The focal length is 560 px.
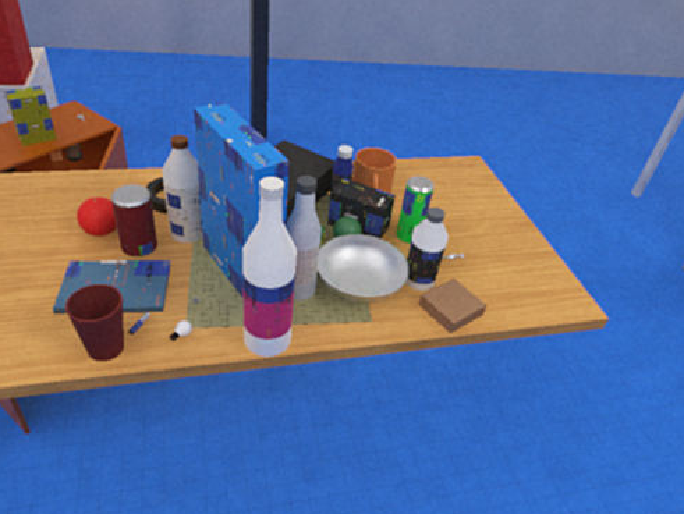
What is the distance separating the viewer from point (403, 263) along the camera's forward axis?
1035 mm

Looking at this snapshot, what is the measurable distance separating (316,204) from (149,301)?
43.3 centimetres

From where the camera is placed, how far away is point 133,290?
950mm

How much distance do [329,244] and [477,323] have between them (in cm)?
30.2

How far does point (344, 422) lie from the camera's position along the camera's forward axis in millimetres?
1850

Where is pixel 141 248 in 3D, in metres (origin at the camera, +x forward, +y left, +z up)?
(1.015, 0.366, 0.015)

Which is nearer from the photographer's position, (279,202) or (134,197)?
(279,202)

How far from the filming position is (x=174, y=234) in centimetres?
106.8

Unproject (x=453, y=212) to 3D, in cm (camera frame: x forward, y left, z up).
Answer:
(124.7, -24.7, 9.9)

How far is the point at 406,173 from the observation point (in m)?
1.352

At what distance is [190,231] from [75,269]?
210 mm

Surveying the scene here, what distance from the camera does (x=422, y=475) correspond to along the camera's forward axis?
5.702ft

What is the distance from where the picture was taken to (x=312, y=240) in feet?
2.976

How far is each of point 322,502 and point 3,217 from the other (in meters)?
1.143

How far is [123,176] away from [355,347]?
2.200 feet

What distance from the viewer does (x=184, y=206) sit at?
3.350 ft

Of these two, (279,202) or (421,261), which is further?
(421,261)

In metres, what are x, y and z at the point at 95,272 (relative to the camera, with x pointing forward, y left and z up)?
(0.973, 0.432, -0.027)

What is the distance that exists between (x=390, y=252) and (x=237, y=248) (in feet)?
0.983

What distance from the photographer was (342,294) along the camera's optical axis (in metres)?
0.957
